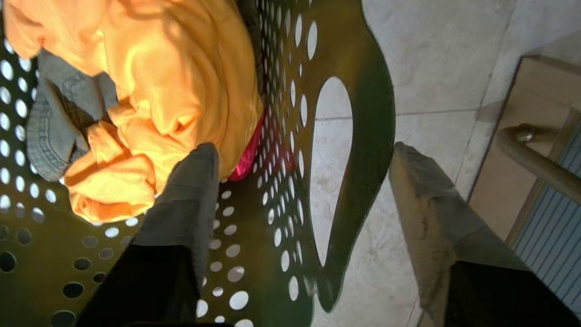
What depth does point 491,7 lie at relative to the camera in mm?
511

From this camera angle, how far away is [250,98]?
367 millimetres

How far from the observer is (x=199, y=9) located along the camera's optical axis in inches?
12.67

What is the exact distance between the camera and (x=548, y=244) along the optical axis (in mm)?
563

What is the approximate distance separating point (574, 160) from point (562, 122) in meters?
0.055

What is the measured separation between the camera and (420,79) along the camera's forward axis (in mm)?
553

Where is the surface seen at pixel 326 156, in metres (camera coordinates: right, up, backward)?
(0.060, 0.013, -0.586)

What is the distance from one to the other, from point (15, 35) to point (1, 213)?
0.161 metres

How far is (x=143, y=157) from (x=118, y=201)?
0.061 meters

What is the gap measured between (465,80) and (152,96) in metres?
0.481

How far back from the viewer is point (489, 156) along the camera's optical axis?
2.076 feet

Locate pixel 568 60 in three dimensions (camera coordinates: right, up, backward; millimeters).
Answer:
(443, 164, -570)

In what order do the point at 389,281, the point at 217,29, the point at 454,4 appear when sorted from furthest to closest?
the point at 389,281, the point at 454,4, the point at 217,29

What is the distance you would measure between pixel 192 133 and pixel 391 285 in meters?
0.636

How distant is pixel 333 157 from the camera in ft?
1.932

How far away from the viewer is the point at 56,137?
0.343 m

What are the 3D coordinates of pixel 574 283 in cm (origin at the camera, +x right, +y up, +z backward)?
(42.4, -18.0, -53.3)

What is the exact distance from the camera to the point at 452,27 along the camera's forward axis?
511 mm

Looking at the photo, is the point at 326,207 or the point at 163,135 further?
the point at 326,207

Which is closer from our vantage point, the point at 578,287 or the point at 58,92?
the point at 58,92

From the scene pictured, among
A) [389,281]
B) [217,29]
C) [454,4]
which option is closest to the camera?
[217,29]

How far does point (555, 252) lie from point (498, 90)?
0.895ft

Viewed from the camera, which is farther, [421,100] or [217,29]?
[421,100]
